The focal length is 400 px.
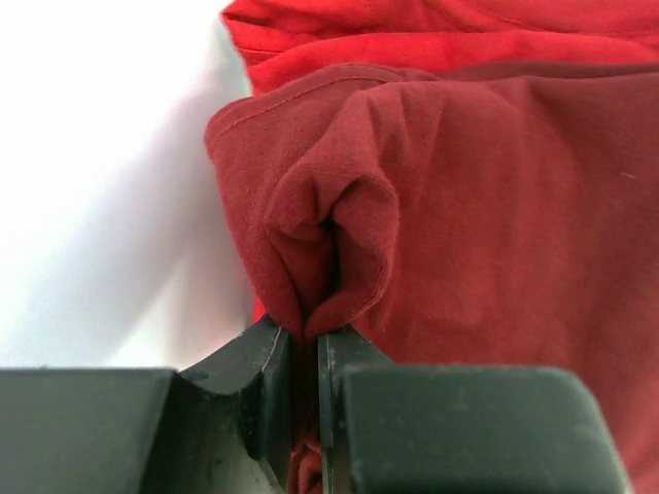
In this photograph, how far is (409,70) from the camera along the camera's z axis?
6.31 inches

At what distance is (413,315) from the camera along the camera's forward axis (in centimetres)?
16.9

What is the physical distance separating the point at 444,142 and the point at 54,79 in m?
0.144

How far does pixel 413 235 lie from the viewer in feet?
0.542

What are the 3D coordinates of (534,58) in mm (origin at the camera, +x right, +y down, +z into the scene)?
(88, -82, 167)

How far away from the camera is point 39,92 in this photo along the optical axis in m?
0.136

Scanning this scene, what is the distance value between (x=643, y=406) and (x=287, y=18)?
0.237 meters

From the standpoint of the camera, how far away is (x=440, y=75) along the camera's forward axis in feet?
0.574

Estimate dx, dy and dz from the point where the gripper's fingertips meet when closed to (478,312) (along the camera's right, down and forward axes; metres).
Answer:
(0.072, 0.009, 0.024)

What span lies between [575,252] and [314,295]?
128 millimetres

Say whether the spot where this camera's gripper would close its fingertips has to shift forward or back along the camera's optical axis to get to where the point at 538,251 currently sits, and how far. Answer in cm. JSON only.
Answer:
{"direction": "forward", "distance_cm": 2.4}

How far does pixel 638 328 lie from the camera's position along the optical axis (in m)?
0.173

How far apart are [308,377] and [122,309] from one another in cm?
11.2

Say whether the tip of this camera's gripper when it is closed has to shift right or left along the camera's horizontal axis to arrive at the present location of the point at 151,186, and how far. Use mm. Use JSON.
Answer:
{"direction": "left", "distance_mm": 76}

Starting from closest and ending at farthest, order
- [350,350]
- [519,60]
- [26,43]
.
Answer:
[350,350]
[26,43]
[519,60]

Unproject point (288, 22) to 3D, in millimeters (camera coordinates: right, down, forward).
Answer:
(-16, -104, 179)

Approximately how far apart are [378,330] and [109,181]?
127 millimetres

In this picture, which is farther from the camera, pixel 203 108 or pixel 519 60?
pixel 203 108

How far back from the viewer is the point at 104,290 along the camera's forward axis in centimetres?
16.9

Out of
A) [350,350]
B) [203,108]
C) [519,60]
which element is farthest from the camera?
[203,108]

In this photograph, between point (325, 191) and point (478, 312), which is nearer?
point (325, 191)

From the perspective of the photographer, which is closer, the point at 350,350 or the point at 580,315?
the point at 350,350

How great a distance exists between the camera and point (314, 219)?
4.33 inches

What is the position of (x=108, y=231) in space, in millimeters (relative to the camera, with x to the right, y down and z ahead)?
(-91, -9, 168)

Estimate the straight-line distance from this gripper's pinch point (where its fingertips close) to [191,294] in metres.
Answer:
0.102

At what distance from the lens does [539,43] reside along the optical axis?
0.165 m

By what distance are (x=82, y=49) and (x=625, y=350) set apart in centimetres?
25.5
